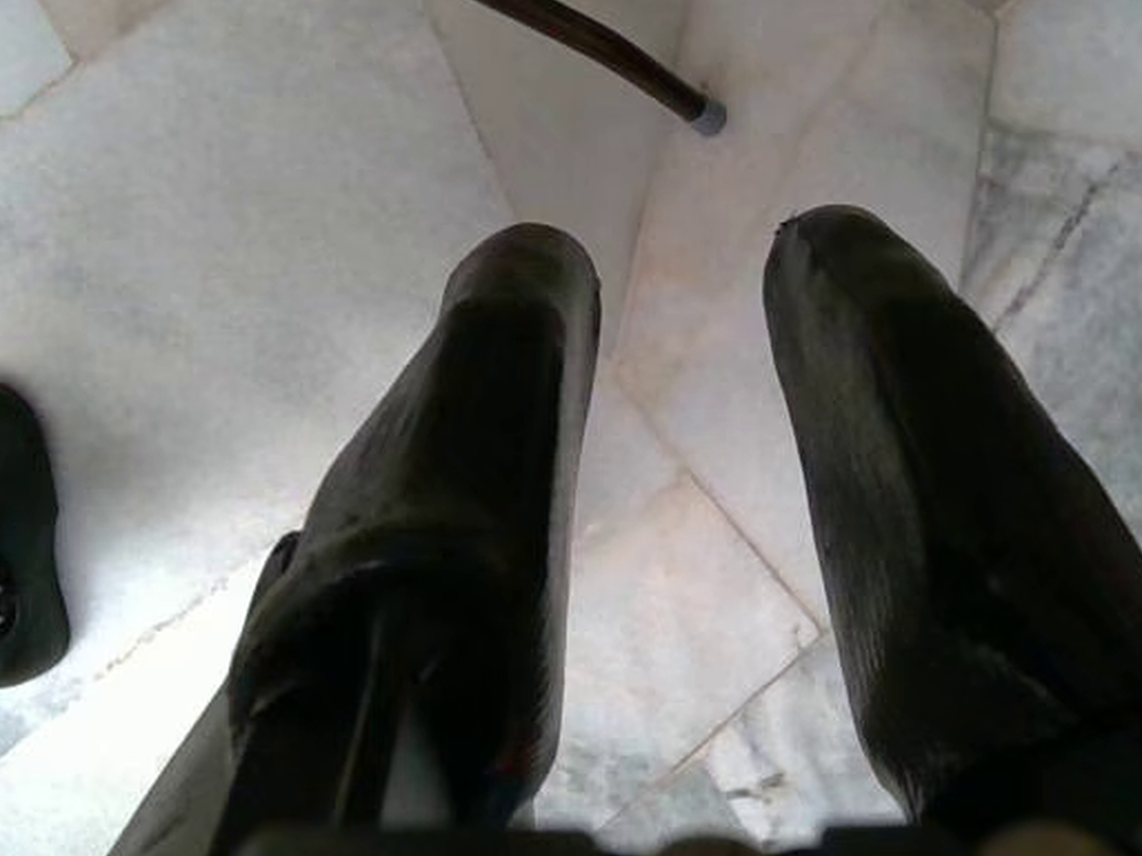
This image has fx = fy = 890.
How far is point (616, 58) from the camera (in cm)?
56.4
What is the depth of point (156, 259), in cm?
59.8
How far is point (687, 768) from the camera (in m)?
0.66
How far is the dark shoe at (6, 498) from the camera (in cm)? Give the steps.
True size: about 18.8 cm
Edges: (6, 390), (6, 685)
Size in pixels = 685 - 390 = 295 px
Depth = focal length * true size / size in pixels = 890 * 18.8 / 295 = 56.7 cm
